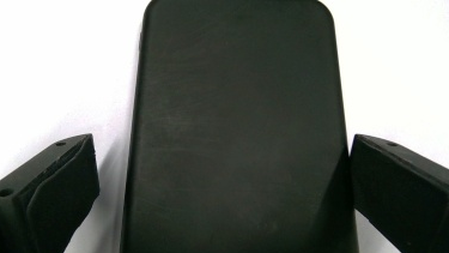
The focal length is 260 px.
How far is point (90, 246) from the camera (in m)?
0.091
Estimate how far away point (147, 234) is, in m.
0.083
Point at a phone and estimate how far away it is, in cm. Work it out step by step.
Location: (238, 212)
Endpoints: (131, 143), (346, 143)
Apparent size = 346 - 131 = 215 px
Actual size: about 7.6 cm
Depth = focal length * actual size / apparent size = 260 * 7.6 / 215 = 9.2 cm
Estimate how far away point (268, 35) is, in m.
0.102
